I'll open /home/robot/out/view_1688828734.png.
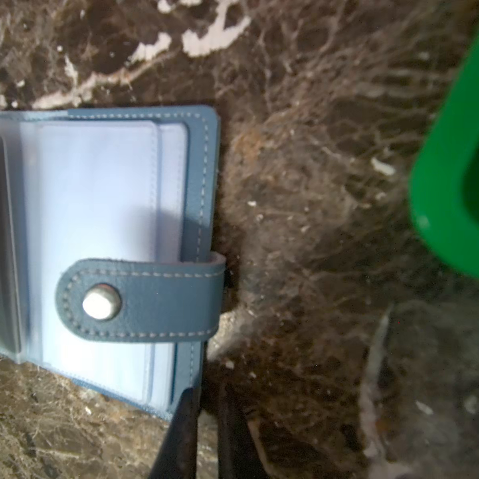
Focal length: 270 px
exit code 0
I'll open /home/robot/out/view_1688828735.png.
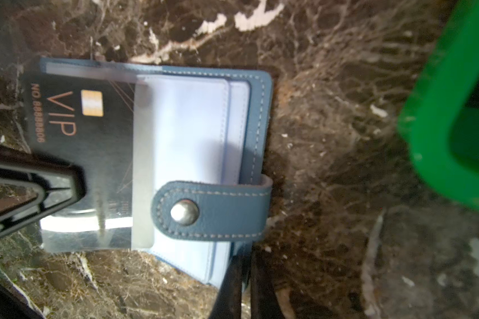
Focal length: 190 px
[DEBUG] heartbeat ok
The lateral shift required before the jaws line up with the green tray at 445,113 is 3.6cm to the right.
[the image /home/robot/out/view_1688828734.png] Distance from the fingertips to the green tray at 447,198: 8.8cm.
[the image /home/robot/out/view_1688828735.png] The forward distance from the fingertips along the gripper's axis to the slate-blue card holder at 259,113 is 1.8cm.
